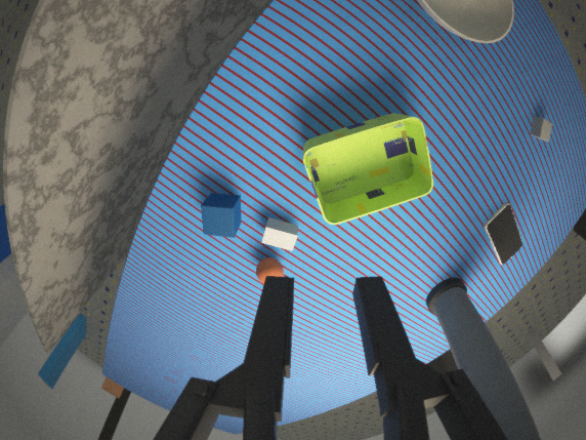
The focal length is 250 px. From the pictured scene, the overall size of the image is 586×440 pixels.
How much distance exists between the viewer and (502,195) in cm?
32.0

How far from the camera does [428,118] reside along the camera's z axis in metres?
0.277

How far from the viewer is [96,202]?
675mm

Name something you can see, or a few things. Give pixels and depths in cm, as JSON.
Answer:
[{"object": "phone", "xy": [504, 233], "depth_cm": 34.5}, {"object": "block", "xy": [280, 234], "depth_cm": 33.4}, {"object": "ball", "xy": [268, 269], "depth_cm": 35.5}, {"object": "bowl", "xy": [462, 1], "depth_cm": 18.5}, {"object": "bin", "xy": [369, 166], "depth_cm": 31.1}]

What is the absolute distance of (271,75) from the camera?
0.265m

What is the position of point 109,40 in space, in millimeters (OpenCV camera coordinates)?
(-361, -345, 294)

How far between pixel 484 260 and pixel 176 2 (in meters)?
0.877

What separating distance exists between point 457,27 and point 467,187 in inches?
9.42

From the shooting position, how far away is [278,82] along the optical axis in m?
0.269

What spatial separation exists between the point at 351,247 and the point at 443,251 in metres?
0.171

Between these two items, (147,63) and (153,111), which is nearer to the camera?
(147,63)

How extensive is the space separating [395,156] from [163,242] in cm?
39.1

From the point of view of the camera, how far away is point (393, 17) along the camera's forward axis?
0.218 meters

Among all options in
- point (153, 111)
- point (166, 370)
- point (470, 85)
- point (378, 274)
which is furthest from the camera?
point (153, 111)

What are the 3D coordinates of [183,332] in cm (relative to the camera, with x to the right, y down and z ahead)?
(-25.9, 27.0, 50.8)

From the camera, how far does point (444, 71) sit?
0.244 m

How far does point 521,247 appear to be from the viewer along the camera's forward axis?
0.369m

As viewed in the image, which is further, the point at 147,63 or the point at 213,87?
the point at 147,63
